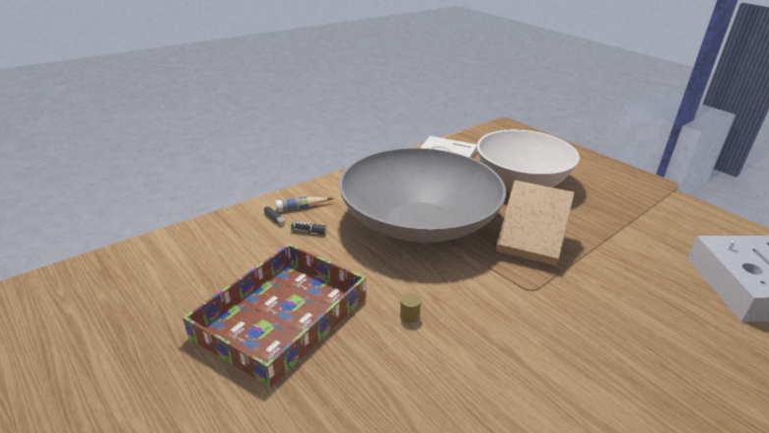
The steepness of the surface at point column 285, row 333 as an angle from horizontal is 0°.
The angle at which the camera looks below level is 32°.
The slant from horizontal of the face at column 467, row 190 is 37°.
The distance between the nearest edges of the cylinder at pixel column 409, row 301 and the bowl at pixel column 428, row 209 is 8.2 cm.
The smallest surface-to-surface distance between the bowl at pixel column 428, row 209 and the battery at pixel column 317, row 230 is 4.3 cm.
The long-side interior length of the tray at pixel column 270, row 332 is 15.9 cm.
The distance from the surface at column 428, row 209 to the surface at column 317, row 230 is 17.5 cm.
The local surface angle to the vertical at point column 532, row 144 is 28°.
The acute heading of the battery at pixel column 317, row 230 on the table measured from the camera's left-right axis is 11°.
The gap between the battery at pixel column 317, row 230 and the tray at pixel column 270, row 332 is 6.6 cm.
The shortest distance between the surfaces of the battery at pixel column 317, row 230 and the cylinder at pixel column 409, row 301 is 18.5 cm.
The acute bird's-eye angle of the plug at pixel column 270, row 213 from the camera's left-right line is 51°.
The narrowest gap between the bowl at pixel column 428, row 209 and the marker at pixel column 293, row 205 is 4.7 cm.
